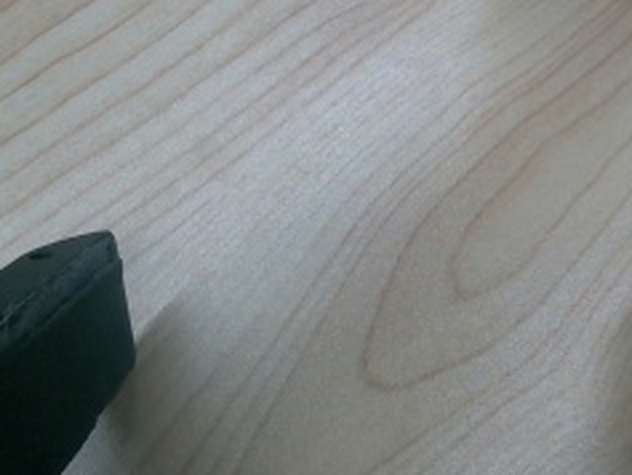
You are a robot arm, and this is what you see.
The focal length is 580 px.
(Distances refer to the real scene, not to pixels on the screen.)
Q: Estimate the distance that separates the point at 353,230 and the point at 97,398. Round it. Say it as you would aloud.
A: five centimetres
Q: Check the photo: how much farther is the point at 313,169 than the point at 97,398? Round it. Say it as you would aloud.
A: three centimetres
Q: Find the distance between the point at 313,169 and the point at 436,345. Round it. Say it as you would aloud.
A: four centimetres
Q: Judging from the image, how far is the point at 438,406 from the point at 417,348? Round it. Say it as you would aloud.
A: one centimetre
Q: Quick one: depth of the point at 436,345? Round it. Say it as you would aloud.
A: ten centimetres
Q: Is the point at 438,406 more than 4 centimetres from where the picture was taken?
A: yes
